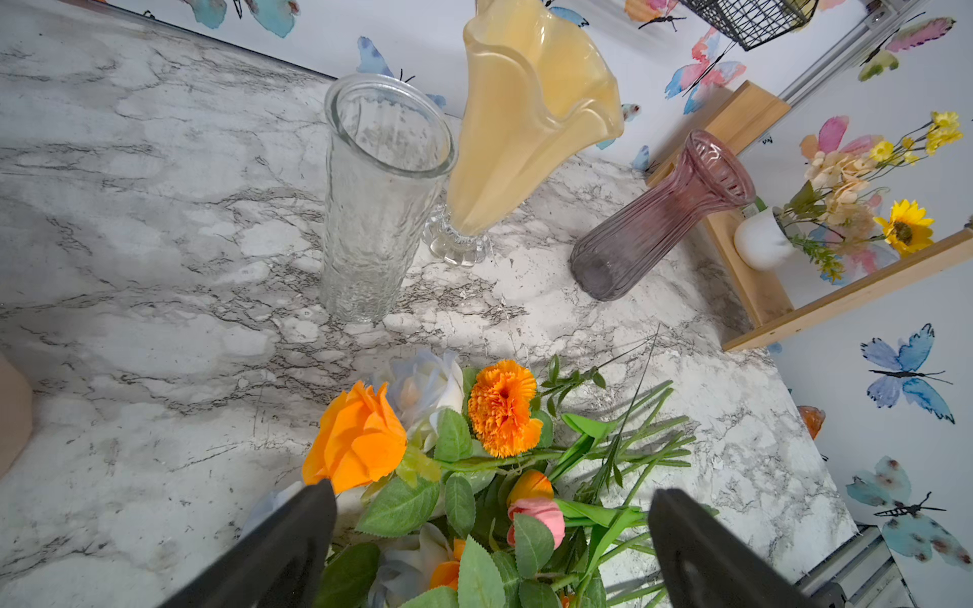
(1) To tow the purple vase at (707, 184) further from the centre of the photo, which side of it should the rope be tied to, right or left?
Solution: right
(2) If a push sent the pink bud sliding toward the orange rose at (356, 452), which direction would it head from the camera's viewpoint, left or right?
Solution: left
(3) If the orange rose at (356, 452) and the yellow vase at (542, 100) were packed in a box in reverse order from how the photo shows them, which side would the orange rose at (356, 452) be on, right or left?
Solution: right
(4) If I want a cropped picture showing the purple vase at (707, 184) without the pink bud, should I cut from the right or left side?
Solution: left
